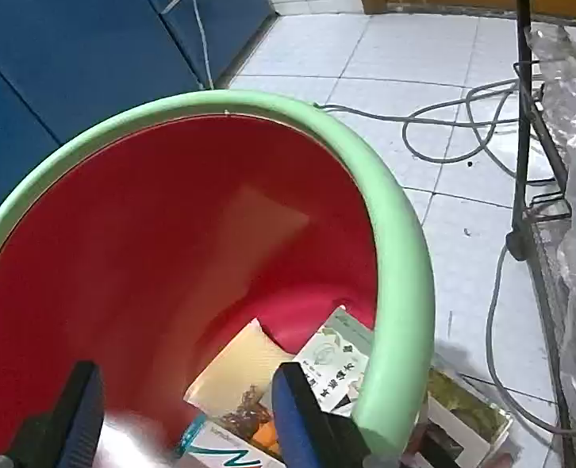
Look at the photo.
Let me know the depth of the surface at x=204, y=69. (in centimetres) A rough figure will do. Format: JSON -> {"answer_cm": 115}
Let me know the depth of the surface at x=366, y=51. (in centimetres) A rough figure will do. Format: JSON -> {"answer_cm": 114}
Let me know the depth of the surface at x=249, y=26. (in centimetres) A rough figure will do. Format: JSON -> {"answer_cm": 126}
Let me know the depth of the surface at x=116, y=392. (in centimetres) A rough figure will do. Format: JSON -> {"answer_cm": 34}
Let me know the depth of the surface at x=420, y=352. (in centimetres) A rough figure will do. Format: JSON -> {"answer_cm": 13}
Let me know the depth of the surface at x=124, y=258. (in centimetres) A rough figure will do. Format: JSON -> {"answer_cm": 32}
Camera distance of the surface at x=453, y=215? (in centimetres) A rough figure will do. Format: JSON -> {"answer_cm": 80}
